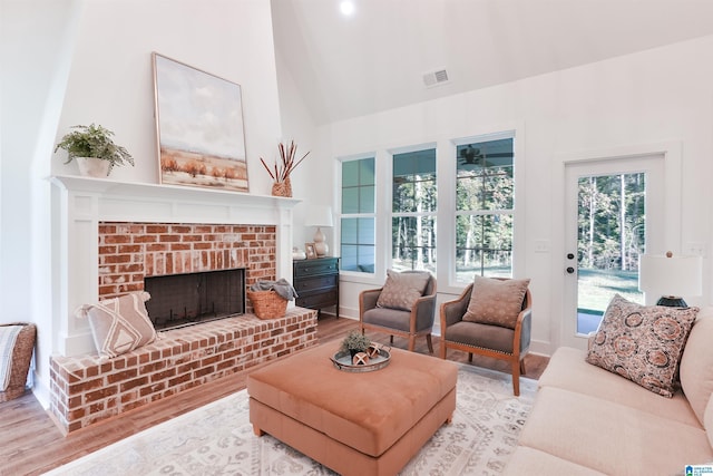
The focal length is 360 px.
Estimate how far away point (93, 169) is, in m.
2.60
